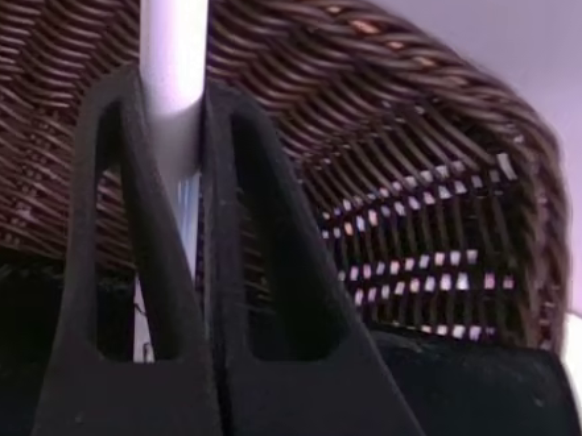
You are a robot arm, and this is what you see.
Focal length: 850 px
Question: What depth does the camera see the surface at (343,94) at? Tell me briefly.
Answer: Somewhere near 0.258 metres.

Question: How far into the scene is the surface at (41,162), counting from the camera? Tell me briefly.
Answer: Roughly 0.282 metres from the viewpoint.

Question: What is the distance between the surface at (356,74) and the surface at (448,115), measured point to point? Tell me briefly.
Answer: Close to 0.029 metres.

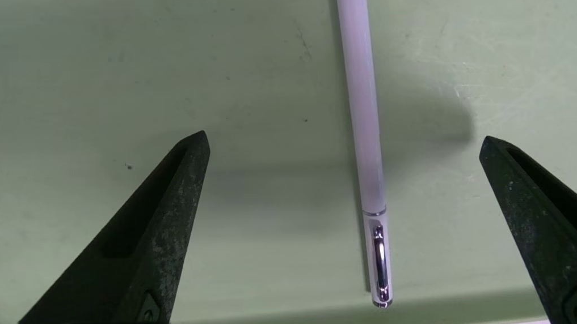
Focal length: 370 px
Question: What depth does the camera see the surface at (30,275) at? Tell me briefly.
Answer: Somewhere near 0.160 metres.

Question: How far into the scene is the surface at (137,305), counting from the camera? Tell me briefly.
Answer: Roughly 0.072 metres from the viewpoint.

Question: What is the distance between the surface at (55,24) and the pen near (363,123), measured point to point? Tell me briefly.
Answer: Close to 0.104 metres.

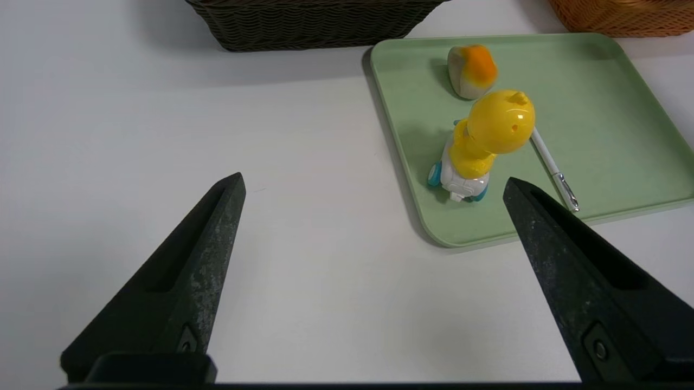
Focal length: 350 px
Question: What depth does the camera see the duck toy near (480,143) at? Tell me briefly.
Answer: Somewhere near 0.294 metres.

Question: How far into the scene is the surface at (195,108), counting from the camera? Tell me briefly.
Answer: Roughly 0.364 metres from the viewpoint.

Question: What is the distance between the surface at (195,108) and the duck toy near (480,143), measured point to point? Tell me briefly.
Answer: Close to 0.283 metres.

